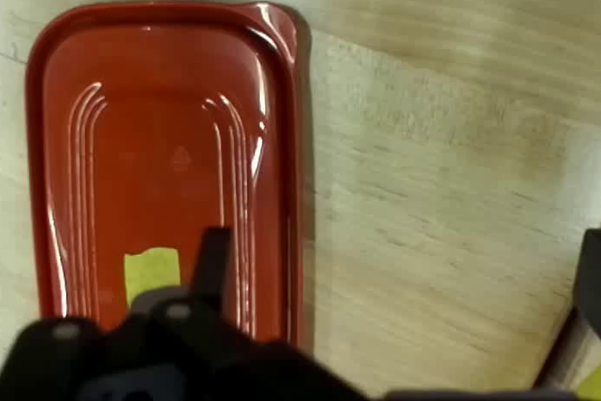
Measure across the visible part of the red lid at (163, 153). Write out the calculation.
True size ~ 11.3 cm
Edges: (162, 2), (165, 283)
Size in the image = sqrt((165 - 162)**2 + (283 - 2)**2) = 281 px
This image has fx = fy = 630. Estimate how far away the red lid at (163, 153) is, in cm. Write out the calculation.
Distance from the camera = focal length * true size / size in the image = 630 * 11.3 / 281 = 25.3 cm
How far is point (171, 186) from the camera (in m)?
0.254
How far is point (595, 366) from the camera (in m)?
0.243
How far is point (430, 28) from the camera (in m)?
0.228
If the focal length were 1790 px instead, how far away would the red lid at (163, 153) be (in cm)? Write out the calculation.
Distance from the camera = focal length * true size / size in the image = 1790 * 11.3 / 281 = 72.0 cm
